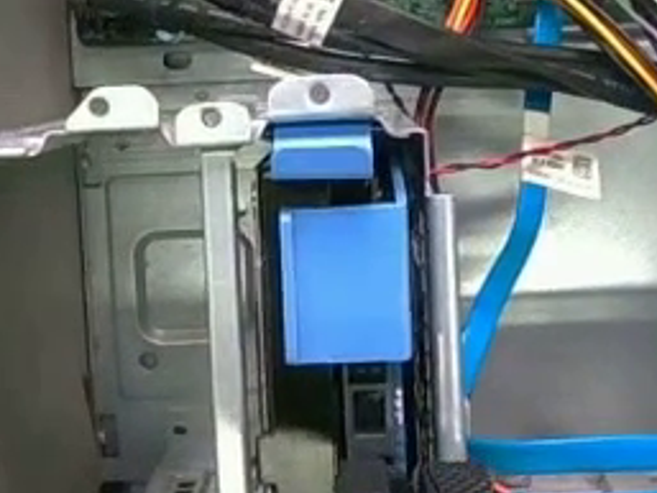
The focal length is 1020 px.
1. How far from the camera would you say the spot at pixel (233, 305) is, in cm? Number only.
17.4
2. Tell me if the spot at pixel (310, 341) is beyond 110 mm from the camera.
Yes.
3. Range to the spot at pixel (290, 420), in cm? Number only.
18.0
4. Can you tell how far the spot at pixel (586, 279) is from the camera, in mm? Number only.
332
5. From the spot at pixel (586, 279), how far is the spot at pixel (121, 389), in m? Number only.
0.154
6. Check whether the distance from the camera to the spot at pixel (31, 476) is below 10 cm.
No.
